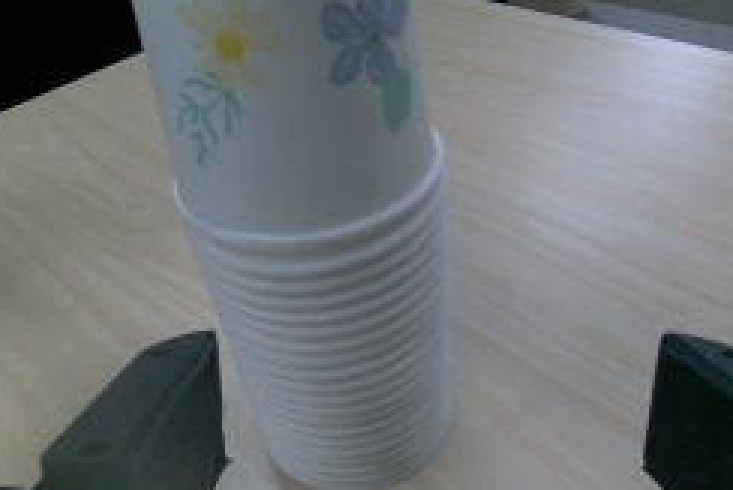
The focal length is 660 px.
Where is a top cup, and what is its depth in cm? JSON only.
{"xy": [277, 49], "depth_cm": 12.6}
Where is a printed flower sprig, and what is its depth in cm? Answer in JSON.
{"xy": [368, 25], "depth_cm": 12.9}
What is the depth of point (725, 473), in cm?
8.2
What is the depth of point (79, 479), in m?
0.065
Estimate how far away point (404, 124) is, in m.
0.147
